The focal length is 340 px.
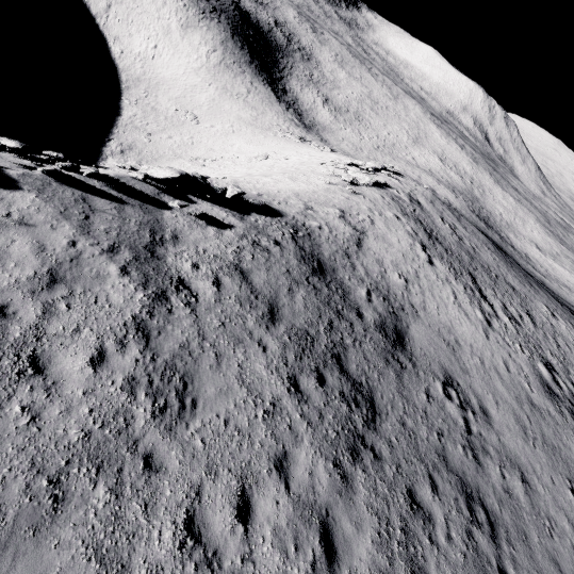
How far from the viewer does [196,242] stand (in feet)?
37.5

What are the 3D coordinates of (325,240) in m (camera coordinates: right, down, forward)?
(1.75, -2.18, 16.01)

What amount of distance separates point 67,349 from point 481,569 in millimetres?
10899

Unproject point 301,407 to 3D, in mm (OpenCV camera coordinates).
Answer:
(362, 3093, 8791)

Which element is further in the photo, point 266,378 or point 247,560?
point 266,378

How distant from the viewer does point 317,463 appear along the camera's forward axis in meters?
7.99

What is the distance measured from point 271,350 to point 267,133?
54650mm

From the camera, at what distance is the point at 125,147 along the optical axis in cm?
4523

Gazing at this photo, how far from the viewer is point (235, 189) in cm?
1459

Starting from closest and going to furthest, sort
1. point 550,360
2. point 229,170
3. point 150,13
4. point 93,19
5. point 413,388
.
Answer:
point 413,388 → point 550,360 → point 229,170 → point 93,19 → point 150,13

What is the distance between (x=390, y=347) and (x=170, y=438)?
875 cm

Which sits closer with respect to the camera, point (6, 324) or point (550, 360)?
point (6, 324)

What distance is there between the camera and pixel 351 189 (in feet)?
79.8

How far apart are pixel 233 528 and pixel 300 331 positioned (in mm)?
5613

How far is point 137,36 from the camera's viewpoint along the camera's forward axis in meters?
61.4

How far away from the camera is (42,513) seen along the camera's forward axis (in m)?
4.85

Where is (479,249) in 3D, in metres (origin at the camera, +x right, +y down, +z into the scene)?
(16.35, -3.17, 30.11)

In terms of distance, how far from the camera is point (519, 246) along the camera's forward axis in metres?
73.7

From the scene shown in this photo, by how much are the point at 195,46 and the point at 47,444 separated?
78.8 meters

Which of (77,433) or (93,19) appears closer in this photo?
(77,433)

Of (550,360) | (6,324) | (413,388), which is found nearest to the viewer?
(6,324)

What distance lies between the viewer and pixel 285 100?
74.4m

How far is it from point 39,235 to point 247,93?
6843cm
